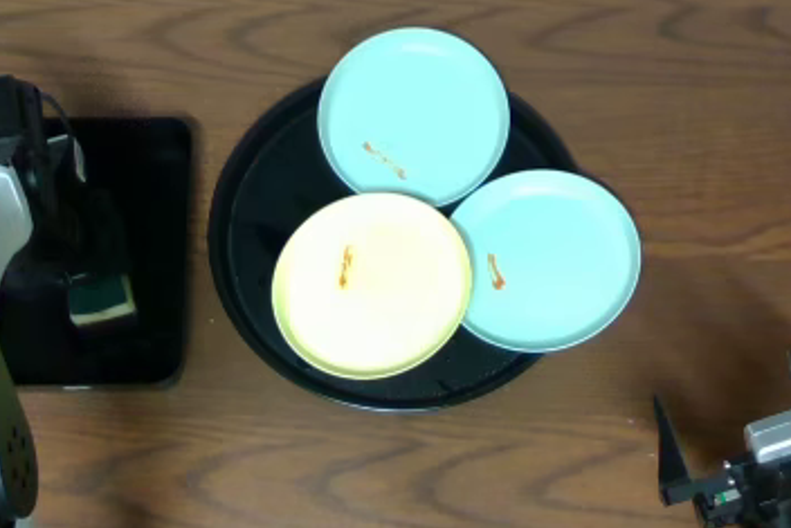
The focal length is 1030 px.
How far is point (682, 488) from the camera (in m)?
0.70
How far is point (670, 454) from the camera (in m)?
0.72
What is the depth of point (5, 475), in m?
0.51
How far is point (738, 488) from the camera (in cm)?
68.9
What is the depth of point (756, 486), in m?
0.69
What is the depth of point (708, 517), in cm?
69.1
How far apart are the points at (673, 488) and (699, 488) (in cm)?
1.8
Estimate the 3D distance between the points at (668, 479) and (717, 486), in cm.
3.2
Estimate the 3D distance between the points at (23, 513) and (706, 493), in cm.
44.0
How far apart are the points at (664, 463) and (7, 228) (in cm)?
46.6
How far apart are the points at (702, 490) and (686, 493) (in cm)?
1.1
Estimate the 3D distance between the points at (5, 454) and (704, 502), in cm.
45.0
